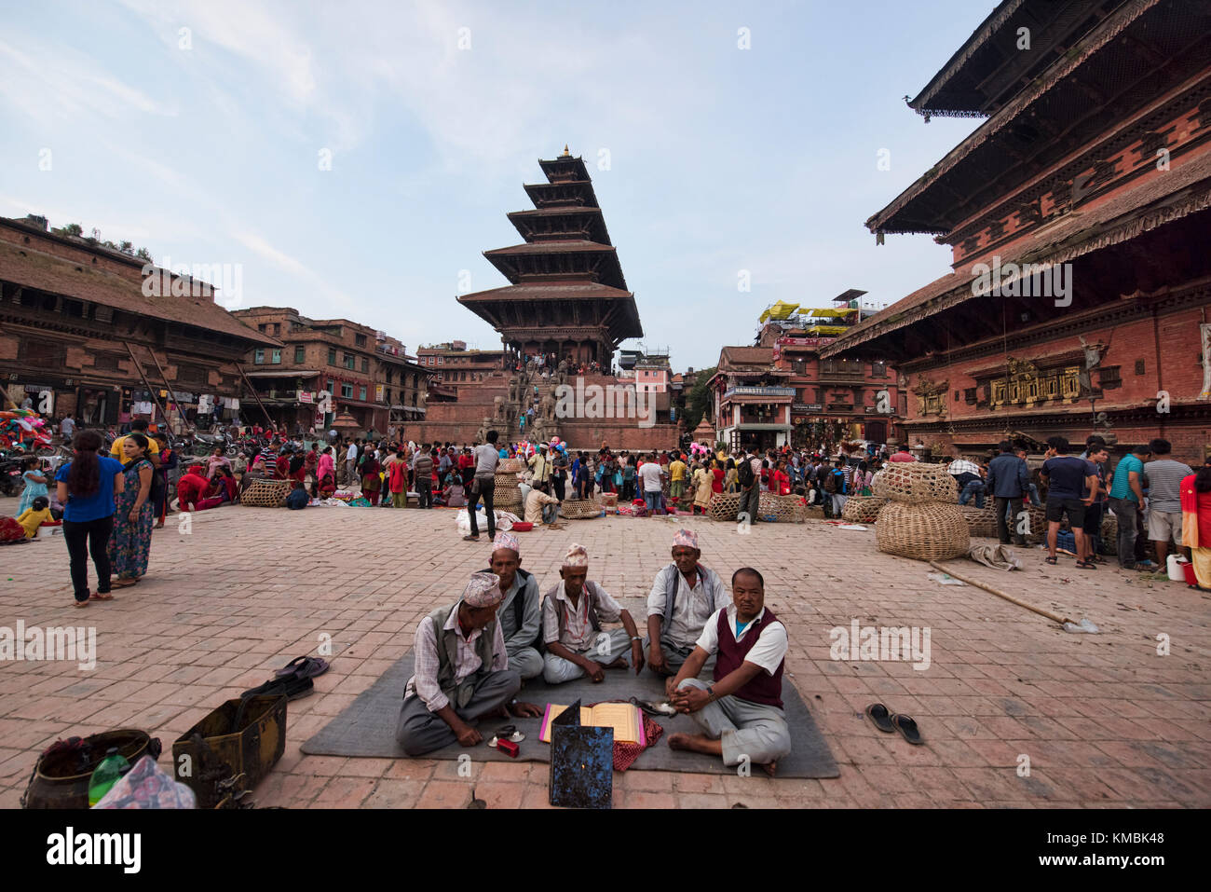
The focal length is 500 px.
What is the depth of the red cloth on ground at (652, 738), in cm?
252.9
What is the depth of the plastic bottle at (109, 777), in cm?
187.0
